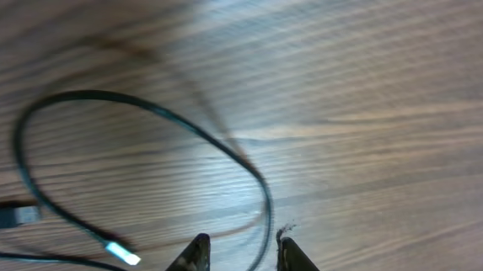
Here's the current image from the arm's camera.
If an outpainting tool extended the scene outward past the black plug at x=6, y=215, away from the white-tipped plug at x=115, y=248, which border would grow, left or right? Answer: Left
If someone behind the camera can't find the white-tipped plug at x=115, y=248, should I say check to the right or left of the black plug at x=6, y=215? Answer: Right
